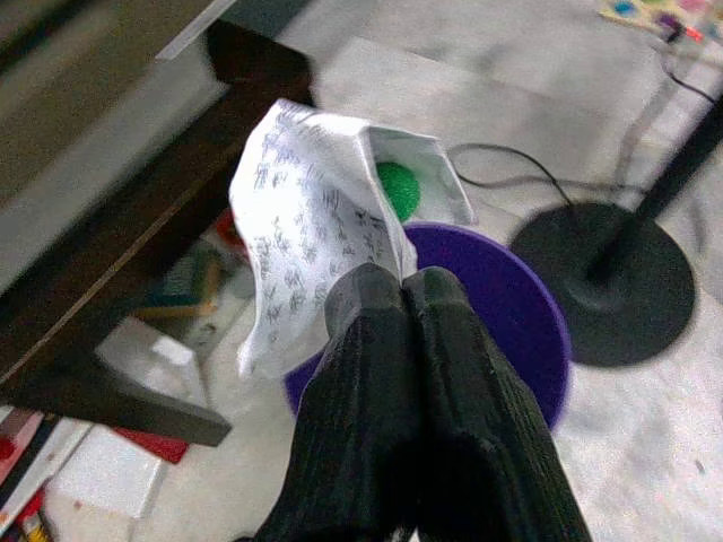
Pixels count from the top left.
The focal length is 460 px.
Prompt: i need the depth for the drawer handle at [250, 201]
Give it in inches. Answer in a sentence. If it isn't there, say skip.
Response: skip

Prompt: Where in the image do you see the crumpled white paper, and how far from the camera (in inches)? If it isn't there, say skip.
Response: [315, 215], 5.2 in

